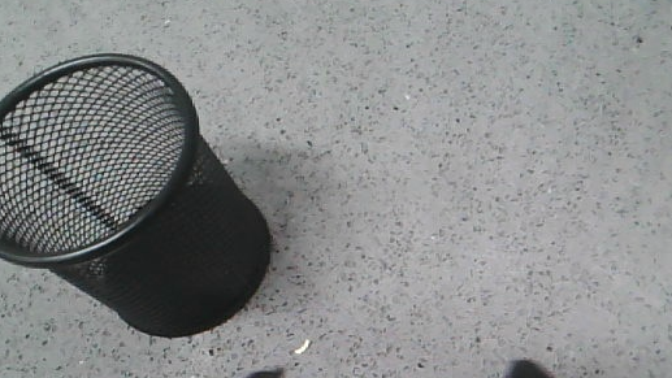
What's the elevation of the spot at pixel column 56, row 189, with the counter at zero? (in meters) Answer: 0.053
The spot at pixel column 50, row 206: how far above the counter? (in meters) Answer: 0.052
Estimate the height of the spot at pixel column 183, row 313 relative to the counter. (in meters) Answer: 0.023
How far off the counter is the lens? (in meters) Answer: 0.270
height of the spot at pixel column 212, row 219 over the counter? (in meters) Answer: 0.060
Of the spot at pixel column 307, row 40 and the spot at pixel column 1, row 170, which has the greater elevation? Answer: spot at pixel column 1, row 170
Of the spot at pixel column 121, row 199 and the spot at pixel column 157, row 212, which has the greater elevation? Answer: spot at pixel column 157, row 212
